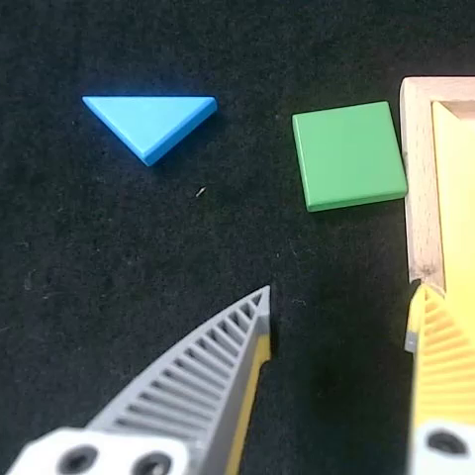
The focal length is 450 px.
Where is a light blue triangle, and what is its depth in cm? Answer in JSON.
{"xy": [152, 123], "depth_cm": 15.9}
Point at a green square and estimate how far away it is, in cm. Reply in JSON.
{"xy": [349, 154], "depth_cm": 15.5}
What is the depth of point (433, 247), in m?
0.151
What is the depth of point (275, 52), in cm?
17.5
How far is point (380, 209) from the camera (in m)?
0.160
